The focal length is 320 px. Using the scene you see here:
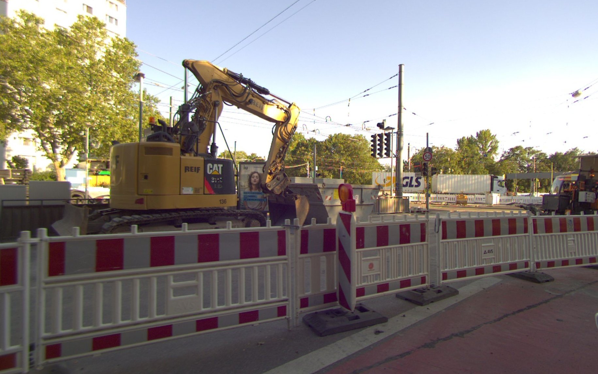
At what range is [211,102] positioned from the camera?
8334 mm

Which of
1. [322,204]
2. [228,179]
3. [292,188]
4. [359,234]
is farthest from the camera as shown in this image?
[292,188]

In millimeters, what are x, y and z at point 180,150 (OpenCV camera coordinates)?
(-2898, -854, 7861)

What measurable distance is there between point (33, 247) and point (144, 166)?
2869 millimetres

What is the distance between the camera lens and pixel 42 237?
24.9 feet

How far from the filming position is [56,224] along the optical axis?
6526mm

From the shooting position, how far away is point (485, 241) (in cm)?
863

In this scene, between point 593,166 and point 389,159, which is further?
point 593,166

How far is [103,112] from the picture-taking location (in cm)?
3241

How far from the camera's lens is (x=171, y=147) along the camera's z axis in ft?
22.4

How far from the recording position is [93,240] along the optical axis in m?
7.55

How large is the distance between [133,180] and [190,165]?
3.84ft

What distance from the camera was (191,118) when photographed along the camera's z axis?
23.2 feet

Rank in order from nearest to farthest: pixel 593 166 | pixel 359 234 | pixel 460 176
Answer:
pixel 359 234 < pixel 593 166 < pixel 460 176

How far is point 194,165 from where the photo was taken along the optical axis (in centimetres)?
718

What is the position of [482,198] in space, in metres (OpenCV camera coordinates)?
(22.80, 1.38, 39.87)

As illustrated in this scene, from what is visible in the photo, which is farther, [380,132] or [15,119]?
[15,119]

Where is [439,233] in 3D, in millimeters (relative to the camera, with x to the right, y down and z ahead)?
(1916, 610, 4388)

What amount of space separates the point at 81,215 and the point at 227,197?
116 inches

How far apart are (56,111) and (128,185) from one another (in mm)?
31284

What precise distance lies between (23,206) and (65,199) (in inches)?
51.6

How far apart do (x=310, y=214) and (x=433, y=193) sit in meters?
33.9
